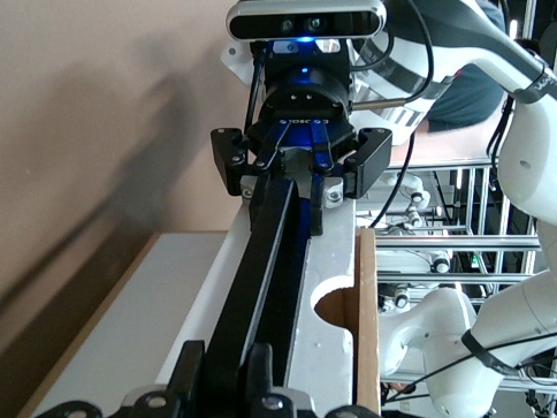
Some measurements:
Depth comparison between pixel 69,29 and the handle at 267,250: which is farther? pixel 69,29
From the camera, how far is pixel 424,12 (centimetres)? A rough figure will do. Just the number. 44
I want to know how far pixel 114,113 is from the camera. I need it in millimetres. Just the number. 369
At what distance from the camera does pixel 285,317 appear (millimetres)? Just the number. 201
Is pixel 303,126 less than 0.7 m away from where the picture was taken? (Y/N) Y
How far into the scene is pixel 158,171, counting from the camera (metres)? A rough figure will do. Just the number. 0.45
